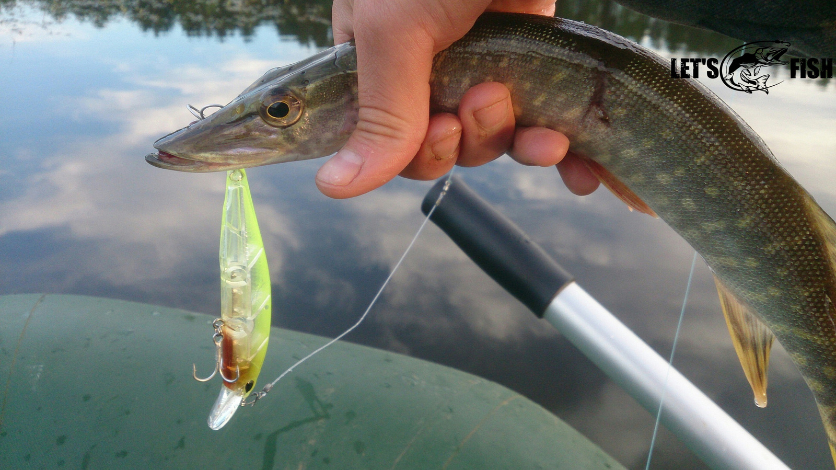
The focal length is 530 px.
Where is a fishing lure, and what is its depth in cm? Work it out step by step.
Location: (240, 302)
Endpoints: (220, 427), (245, 174)
Size in the image = sqrt((245 - 220)^2 + (427 - 174)^2) = 254 px
True size ≈ 11.0 cm
Depth = focal length * true size / size in the image = 530 * 11.0 / 254 = 23.0 cm
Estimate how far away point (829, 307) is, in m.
0.21
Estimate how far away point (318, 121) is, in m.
0.23
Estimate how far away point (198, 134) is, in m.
0.21
